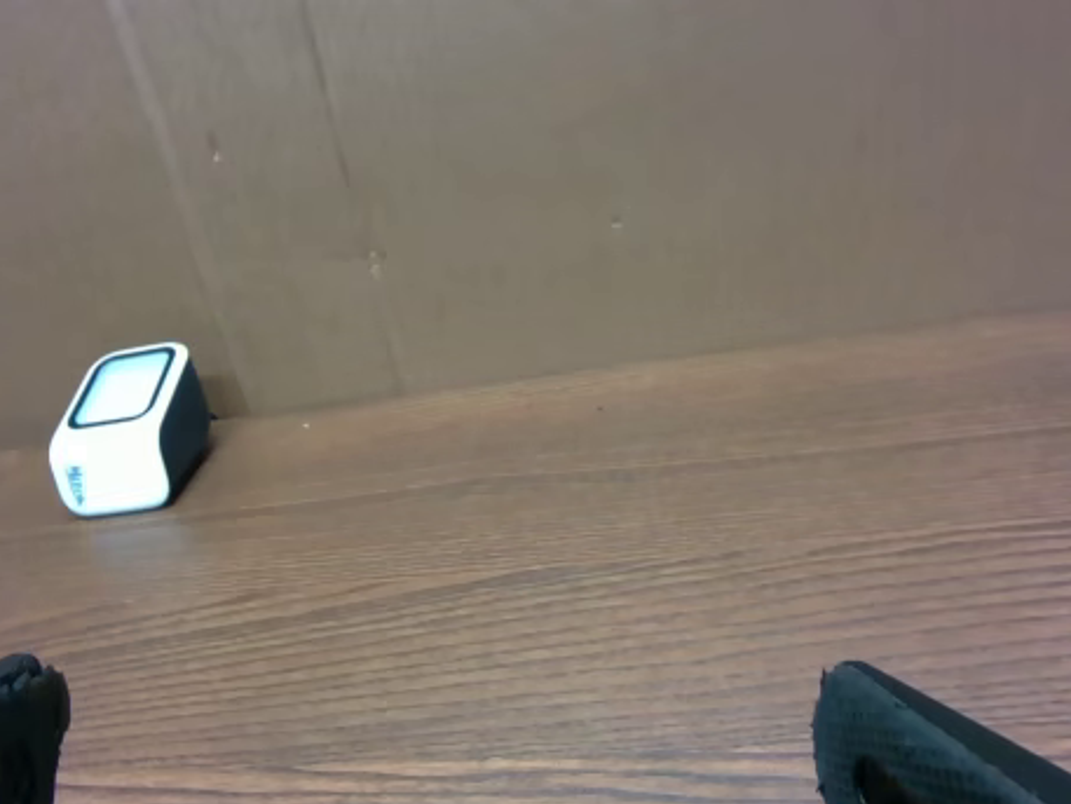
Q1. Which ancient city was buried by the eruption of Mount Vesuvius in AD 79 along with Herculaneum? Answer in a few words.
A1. Pompeii

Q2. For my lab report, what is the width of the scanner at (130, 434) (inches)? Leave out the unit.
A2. 4.9

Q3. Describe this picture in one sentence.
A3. A small white and black device with a glassy panel sits on a wood-grain surface against a plain brownish backdrop, with dark gripper fingertips at the bottom corners.

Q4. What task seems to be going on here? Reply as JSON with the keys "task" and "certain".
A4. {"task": "possibly approaching the small device on the wood-grain surface with an open gripper", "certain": false}

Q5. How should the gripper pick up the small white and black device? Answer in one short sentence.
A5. Grip it gently by its opposite sides, keeping the fingers off the glassy panel.

